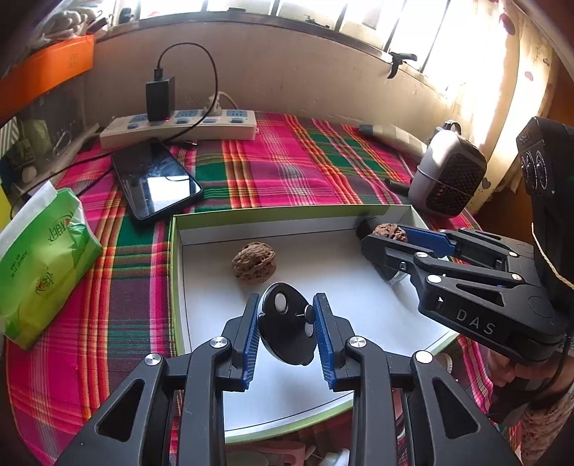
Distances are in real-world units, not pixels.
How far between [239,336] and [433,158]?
298 mm

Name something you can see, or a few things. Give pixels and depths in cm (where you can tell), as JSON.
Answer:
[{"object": "green tissue pack", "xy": [43, 262]}, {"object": "power strip", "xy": [179, 127], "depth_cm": 25.5}, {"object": "phone", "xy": [156, 177], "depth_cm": 20.0}]

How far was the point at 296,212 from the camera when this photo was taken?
0.588 feet

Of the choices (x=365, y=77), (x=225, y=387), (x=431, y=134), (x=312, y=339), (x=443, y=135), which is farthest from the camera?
(x=431, y=134)

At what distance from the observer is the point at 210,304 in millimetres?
144

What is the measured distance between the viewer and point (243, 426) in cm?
9.9

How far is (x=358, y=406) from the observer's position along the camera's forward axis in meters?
0.050

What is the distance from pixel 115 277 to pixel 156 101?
255mm

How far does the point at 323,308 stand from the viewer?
10.1 centimetres

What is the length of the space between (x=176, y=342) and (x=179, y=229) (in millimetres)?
88

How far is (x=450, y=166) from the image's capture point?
0.219m

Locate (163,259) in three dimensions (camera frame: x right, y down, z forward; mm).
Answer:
(-98, 12, 156)

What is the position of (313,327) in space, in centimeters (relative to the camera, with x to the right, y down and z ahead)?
(1.4, 4.4, 11.0)

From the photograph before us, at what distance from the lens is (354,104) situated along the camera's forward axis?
1.474 feet

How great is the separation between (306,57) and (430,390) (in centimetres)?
52.4

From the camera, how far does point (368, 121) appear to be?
49.3 centimetres

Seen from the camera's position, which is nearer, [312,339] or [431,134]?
[312,339]

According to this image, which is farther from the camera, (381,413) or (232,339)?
(232,339)
